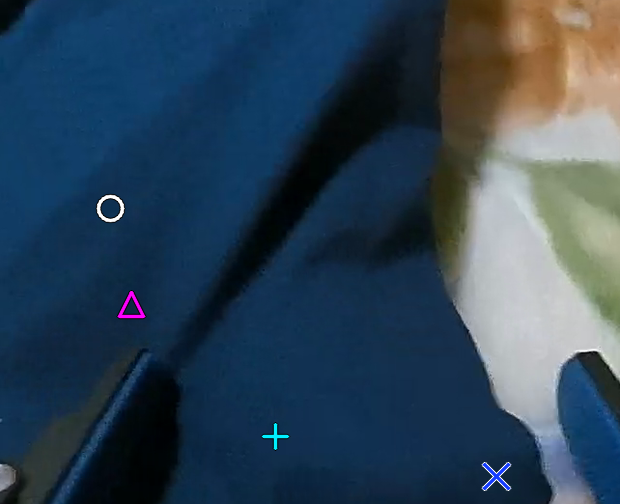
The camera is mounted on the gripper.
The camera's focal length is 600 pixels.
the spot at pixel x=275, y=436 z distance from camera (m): 0.102
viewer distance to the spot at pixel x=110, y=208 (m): 0.146
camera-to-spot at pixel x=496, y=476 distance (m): 0.093
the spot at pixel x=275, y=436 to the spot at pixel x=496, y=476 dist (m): 0.038
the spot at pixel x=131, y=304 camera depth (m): 0.128
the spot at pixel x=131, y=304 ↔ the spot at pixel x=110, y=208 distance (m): 0.030
